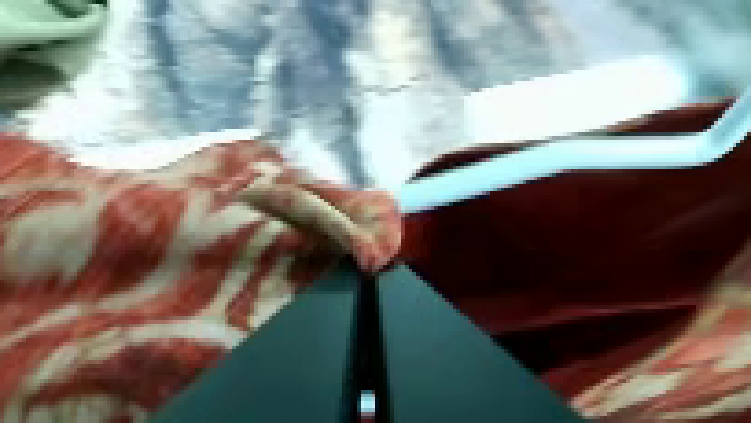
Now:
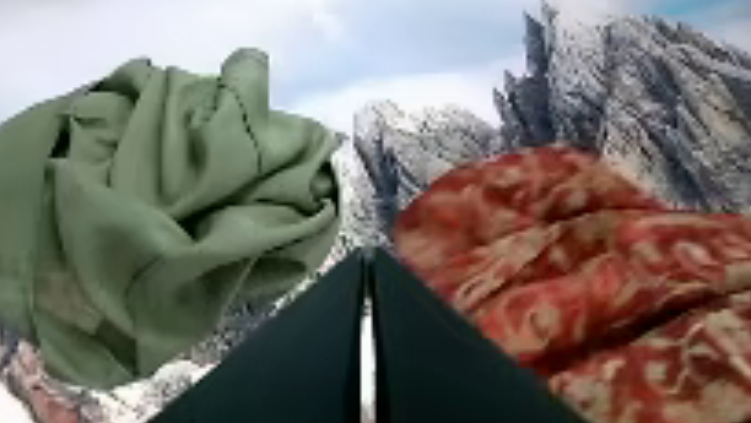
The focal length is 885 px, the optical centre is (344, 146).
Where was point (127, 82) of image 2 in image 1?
out of view
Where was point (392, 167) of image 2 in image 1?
out of view
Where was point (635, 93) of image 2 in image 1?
out of view
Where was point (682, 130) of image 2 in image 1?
[449, 1]
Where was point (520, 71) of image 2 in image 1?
out of view
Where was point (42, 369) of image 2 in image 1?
out of view
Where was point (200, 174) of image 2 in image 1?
out of view
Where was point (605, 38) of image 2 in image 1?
out of view
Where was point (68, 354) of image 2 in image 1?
out of view
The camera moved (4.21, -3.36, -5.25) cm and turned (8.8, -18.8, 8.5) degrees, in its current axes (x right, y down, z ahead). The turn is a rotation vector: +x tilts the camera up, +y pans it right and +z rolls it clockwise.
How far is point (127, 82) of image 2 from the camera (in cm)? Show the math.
In image 1: out of view, so can't triangulate
Depth: about 74.7 cm
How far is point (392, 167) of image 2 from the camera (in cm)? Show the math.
In image 1: out of view, so can't triangulate
Depth: about 82.0 cm
